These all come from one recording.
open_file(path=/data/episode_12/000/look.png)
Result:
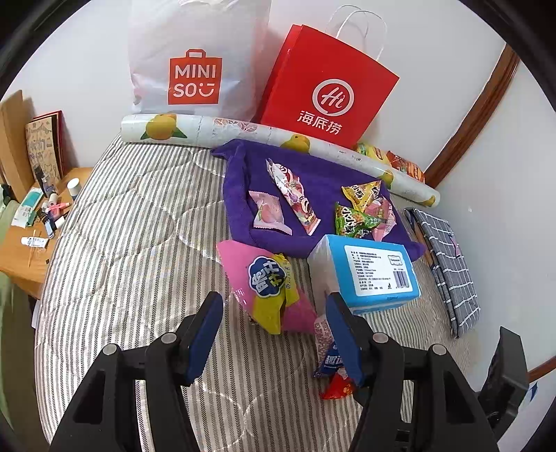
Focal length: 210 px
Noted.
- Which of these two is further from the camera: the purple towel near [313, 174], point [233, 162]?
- I think the purple towel near [313, 174].
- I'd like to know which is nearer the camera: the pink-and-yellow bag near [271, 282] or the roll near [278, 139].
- That would be the pink-and-yellow bag.
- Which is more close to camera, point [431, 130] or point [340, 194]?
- Point [340, 194] is closest.
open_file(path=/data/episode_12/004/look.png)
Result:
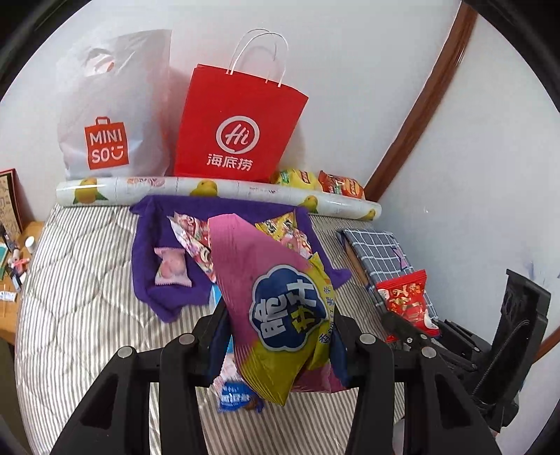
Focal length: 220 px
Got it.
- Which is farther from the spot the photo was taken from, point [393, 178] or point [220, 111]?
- That's point [393, 178].
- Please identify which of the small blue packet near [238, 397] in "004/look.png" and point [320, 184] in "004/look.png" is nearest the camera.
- The small blue packet near [238, 397] in "004/look.png".
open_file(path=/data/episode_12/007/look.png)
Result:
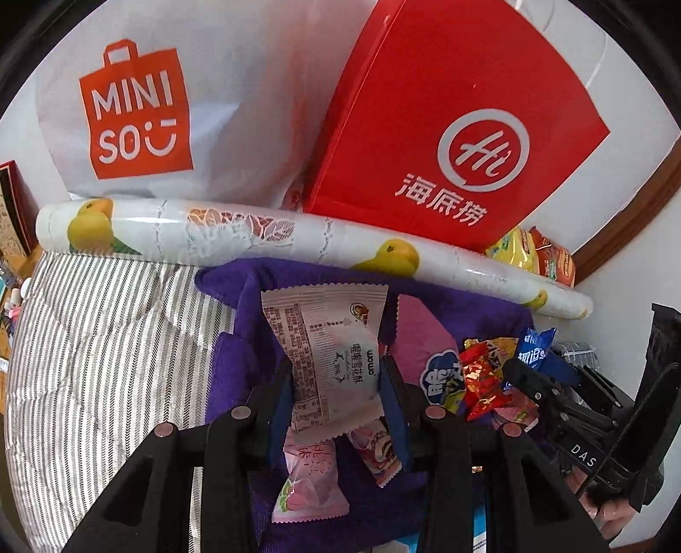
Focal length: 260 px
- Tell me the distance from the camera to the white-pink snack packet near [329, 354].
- The camera is 107 mm from the white-pink snack packet near [329, 354].
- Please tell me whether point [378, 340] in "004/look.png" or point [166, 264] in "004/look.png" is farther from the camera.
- It would be point [166, 264] in "004/look.png".
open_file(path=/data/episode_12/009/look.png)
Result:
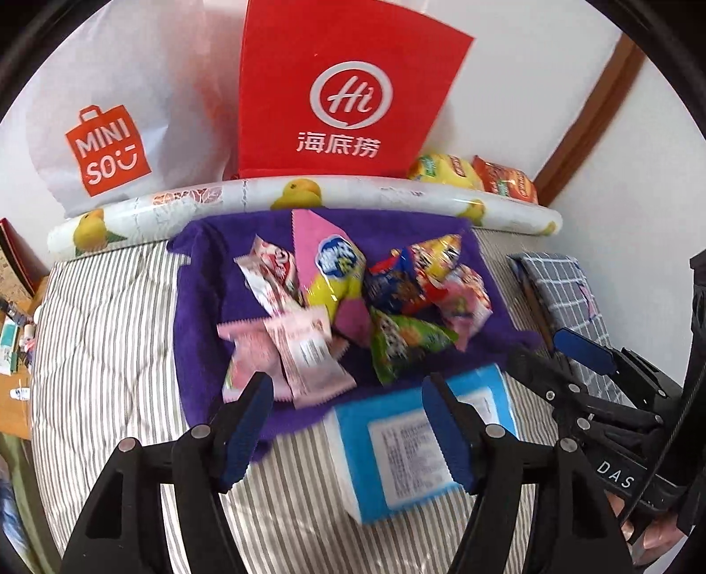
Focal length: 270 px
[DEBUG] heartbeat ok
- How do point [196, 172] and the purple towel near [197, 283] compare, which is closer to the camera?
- Pretty sure it's the purple towel near [197, 283].
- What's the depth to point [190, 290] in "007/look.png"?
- 192 mm, roughly.
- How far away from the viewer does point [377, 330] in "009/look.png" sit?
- Looks like 235 mm.
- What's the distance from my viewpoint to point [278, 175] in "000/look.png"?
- Its depth is about 295 mm.
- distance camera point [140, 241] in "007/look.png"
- I'd say 151 mm.
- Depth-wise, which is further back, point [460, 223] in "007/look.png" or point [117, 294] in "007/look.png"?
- That would be point [460, 223] in "007/look.png".
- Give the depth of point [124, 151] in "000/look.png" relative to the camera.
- 287 mm.
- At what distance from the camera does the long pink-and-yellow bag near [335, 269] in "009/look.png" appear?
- Depth: 214 mm.
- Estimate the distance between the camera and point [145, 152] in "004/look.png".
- 316 mm, roughly.
